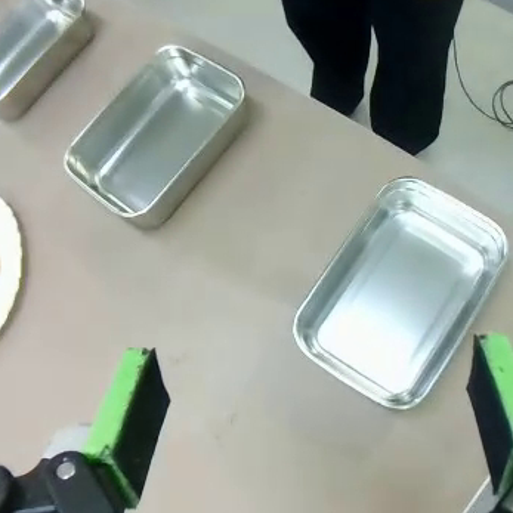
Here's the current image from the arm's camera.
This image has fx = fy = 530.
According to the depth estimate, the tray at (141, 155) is 56.8 centimetres from the camera.
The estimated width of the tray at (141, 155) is 18.8 centimetres.
